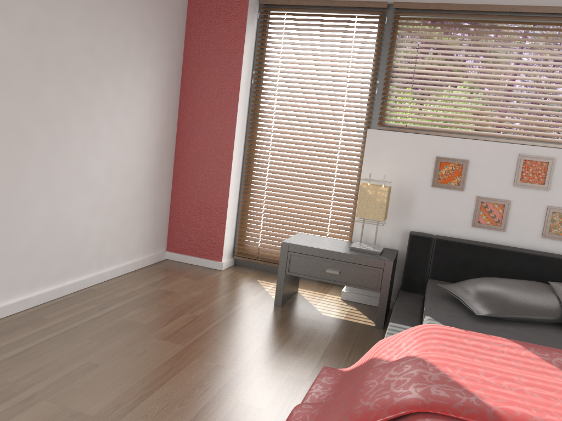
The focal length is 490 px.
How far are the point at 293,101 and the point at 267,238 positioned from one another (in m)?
1.09

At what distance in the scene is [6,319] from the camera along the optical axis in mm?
2456

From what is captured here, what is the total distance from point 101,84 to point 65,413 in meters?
1.93

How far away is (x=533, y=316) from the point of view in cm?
235

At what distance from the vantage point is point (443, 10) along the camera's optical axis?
3353 millimetres

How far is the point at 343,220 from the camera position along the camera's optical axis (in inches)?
144

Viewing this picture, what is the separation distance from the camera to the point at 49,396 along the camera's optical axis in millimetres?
1825

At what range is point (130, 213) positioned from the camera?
3.41 m

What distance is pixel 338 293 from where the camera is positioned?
3.58 metres

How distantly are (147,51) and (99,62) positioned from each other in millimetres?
510

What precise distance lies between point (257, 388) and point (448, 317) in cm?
97

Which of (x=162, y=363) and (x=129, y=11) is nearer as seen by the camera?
(x=162, y=363)

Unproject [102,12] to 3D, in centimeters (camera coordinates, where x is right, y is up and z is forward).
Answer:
(-104, 115, 284)

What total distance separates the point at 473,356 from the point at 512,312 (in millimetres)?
661

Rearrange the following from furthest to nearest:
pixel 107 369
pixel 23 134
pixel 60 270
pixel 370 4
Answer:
pixel 370 4
pixel 60 270
pixel 23 134
pixel 107 369

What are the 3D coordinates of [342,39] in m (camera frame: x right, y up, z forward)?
(0.46, 1.27, 3.61)

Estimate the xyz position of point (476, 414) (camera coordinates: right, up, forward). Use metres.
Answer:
(0.55, -0.57, 1.37)

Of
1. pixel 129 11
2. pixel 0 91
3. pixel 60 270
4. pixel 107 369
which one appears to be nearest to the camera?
pixel 107 369

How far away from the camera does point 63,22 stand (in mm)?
2574

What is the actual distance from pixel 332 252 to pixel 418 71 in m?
1.46

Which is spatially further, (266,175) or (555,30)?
(266,175)

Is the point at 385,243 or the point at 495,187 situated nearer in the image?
the point at 495,187

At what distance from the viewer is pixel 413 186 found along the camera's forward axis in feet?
10.6
